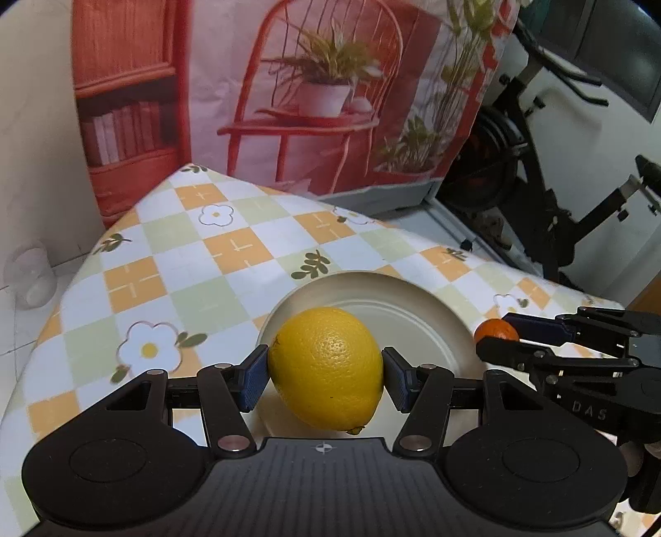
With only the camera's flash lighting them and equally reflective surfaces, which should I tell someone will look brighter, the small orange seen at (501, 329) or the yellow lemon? the yellow lemon
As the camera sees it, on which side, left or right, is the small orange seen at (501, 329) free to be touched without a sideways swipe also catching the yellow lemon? right
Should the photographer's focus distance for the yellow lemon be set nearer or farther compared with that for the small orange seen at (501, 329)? nearer
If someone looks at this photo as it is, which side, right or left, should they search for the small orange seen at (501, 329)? right
